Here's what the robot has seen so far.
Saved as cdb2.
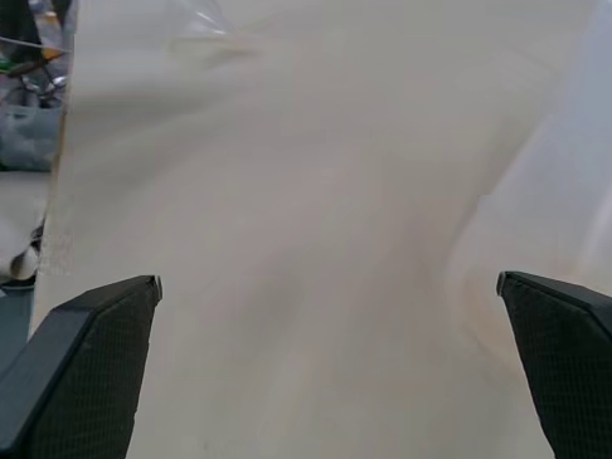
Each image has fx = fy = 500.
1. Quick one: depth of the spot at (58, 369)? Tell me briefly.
Around 6.1 centimetres.
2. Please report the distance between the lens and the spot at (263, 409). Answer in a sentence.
Its depth is about 17.8 centimetres.
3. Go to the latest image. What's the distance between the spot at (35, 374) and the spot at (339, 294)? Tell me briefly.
Close to 16.8 centimetres.
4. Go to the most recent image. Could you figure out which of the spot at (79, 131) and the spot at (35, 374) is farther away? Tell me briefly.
The spot at (79, 131), by depth.
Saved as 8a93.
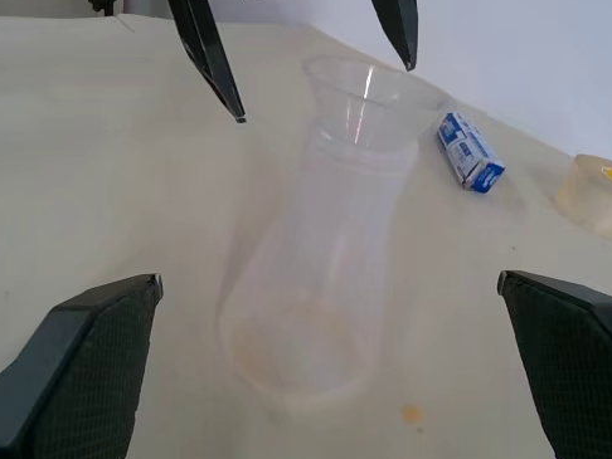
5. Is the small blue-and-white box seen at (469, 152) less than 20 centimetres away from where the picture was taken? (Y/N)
N
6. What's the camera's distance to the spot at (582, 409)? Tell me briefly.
Estimated at 7.1 centimetres.
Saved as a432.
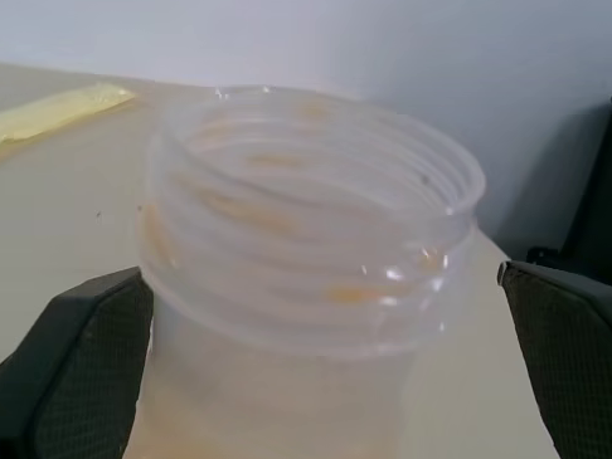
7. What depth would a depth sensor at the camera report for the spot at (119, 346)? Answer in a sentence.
I'd say 7.8 centimetres.
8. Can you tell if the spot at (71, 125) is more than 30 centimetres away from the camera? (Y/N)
Y
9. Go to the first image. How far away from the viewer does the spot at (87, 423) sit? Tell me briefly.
Close to 6.5 centimetres.
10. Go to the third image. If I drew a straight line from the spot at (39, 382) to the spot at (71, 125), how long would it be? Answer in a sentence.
It's about 45.9 centimetres.
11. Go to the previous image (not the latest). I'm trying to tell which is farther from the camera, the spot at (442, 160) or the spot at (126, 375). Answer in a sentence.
The spot at (442, 160), it's more distant.
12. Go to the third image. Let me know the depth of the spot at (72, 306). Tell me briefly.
7.3 centimetres from the camera.
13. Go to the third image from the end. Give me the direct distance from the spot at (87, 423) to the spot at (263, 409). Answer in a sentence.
They're about 12.0 centimetres apart.
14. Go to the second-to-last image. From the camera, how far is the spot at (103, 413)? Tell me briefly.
About 7.1 centimetres from the camera.
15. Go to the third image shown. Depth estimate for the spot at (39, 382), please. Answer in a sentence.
It's 6.0 centimetres away.
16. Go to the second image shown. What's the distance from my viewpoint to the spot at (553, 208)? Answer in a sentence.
It's 52.6 centimetres away.
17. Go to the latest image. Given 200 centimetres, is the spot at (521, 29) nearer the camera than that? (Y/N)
Y
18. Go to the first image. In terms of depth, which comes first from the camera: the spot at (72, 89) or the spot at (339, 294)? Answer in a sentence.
The spot at (339, 294) is nearer.
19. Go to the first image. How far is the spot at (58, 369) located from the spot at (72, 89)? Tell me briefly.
About 38.2 centimetres apart.
